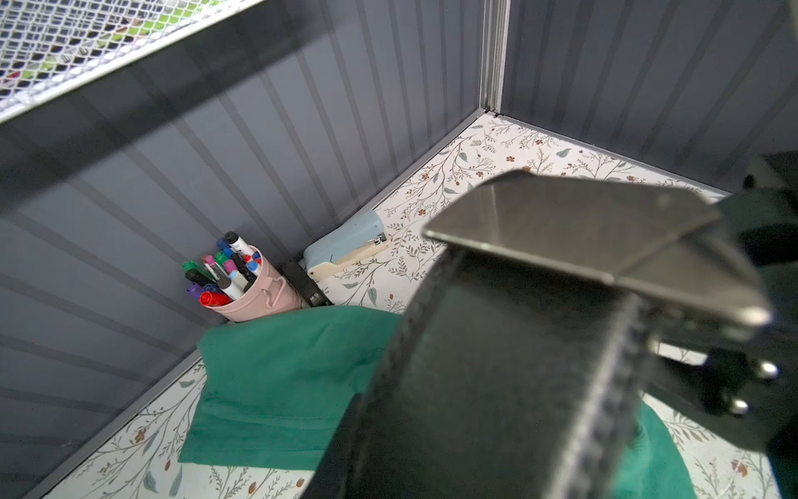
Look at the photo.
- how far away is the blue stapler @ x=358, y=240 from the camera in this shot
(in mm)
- ~464mm
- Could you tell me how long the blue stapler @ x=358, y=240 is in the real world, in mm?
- ~141mm
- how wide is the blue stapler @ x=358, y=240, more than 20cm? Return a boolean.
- False
